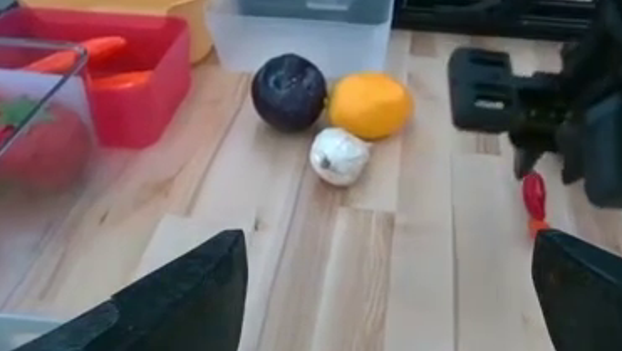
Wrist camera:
Grasp planning: width of the yellow fruit seen at 371,101?
(A) 7.3cm (B) 1.4cm (C) 4.2cm (D) 2.4cm
A
Can I get the width of the garlic seen at 341,150?
(A) 4.5cm (B) 8.7cm
A
how far apart the garlic seen at 341,150 and the yellow fruit seen at 371,101
(A) 11.8cm (B) 6.2cm (C) 22.6cm (D) 3.2cm
B
